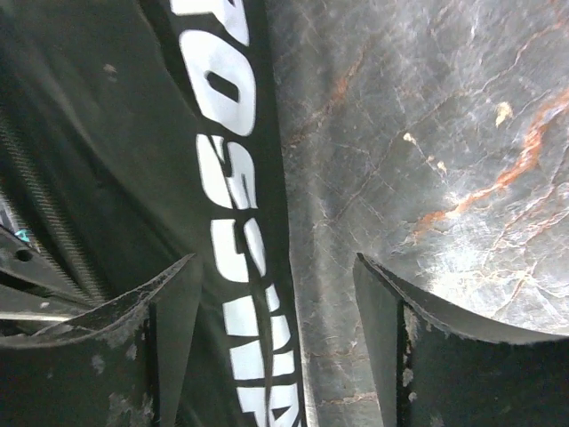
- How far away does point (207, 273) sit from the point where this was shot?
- 17.2 centimetres
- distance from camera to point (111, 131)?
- 14.0 centimetres
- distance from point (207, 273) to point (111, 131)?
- 7.7 centimetres
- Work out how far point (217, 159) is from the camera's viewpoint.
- 16.4 centimetres
